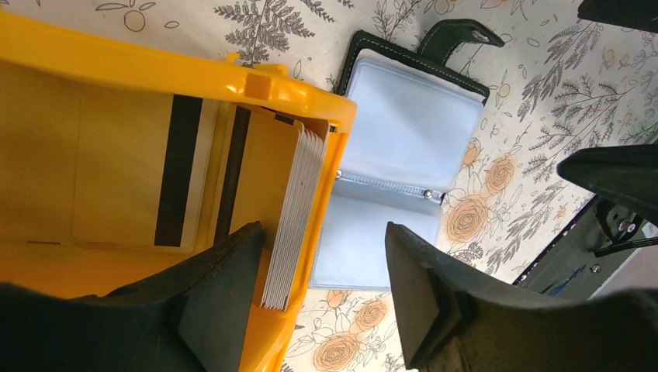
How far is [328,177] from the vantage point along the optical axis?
130mm

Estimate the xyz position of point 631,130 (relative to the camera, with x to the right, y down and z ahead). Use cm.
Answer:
(26.7, -5.2, 29.3)

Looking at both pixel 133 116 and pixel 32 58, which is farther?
pixel 133 116

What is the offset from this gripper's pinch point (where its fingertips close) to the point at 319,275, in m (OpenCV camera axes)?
(-0.004, 0.028, 0.032)

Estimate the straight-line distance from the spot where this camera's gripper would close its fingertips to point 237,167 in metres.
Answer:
0.05

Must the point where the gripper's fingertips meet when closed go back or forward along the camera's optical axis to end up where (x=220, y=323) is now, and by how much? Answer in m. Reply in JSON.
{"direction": "back", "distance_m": 0.060}

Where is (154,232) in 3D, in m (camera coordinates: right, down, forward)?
(-0.091, 0.022, 0.171)

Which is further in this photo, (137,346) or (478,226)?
(478,226)

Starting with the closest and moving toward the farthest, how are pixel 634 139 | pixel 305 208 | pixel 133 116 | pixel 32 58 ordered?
pixel 32 58
pixel 305 208
pixel 133 116
pixel 634 139

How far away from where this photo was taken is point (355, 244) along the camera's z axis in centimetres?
19.6

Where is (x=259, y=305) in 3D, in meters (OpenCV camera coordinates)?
(-0.029, 0.047, 0.136)

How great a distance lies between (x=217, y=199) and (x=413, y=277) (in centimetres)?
11.3

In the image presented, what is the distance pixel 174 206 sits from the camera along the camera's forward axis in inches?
6.73

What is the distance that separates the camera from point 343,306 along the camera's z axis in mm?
248

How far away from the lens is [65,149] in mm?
146

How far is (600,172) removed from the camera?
10.4cm

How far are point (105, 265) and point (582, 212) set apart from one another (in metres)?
0.38

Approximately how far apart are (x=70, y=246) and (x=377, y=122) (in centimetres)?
16.9

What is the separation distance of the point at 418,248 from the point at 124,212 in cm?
14.1

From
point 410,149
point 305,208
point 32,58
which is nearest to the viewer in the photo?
point 32,58

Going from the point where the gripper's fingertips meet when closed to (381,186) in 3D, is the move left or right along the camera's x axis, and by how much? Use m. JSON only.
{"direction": "right", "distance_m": 0.034}

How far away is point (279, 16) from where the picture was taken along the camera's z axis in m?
0.16

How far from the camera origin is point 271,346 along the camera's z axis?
130 millimetres

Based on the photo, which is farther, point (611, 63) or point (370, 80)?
point (611, 63)

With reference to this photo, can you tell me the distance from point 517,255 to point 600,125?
0.13m

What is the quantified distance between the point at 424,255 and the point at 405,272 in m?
0.01

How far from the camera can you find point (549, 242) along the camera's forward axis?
0.31 meters
